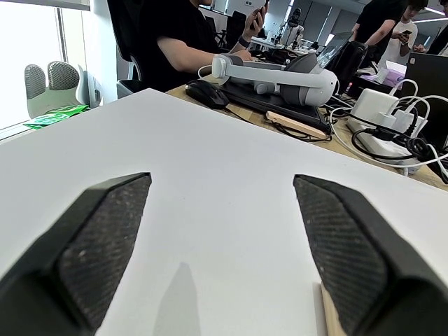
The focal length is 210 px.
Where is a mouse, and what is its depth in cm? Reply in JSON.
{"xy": [203, 91], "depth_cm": 45.4}
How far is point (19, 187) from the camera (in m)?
0.174
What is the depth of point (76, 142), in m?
0.240
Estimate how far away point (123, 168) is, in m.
0.224
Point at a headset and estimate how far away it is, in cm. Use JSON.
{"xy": [302, 83], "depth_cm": 45.8}
